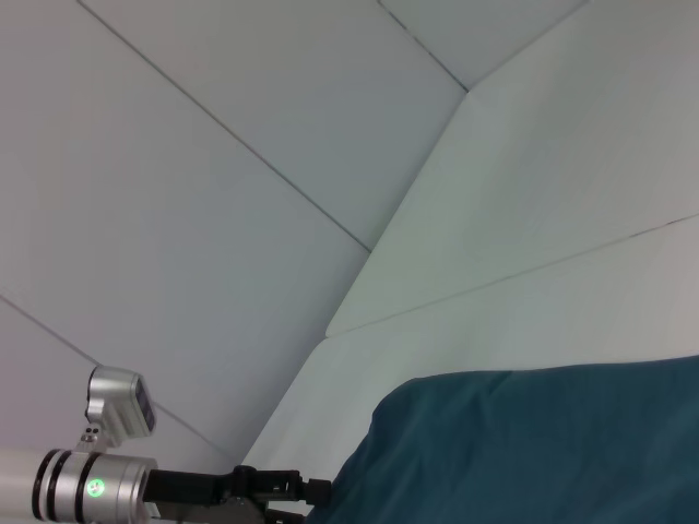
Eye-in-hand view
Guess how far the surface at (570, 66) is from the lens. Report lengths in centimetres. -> Around 89.6cm.
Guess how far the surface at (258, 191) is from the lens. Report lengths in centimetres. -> Around 104.5cm.
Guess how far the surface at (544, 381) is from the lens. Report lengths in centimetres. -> Around 47.4cm.
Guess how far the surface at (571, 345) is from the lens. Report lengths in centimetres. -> Around 47.9cm.
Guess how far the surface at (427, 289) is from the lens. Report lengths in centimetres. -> Around 78.1cm.
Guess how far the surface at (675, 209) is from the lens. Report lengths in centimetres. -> Around 48.9cm.
